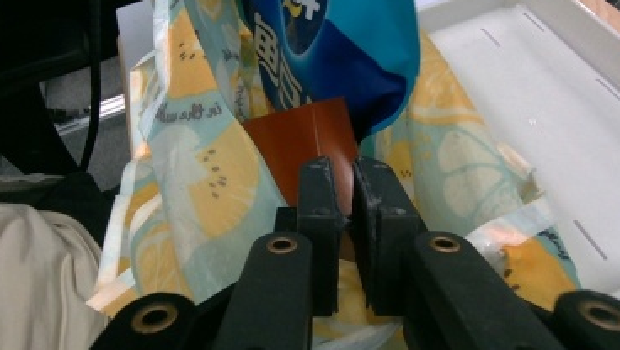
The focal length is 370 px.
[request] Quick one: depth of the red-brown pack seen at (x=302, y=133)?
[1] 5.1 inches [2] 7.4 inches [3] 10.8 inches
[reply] 1
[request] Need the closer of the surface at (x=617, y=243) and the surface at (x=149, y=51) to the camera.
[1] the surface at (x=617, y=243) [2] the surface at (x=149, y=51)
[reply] 1
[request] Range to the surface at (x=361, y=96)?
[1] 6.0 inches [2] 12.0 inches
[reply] 1
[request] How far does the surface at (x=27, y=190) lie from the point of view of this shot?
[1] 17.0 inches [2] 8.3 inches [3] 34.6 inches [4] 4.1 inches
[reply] 1
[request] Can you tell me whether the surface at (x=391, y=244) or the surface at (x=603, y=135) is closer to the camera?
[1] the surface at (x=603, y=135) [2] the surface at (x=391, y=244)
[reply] 2
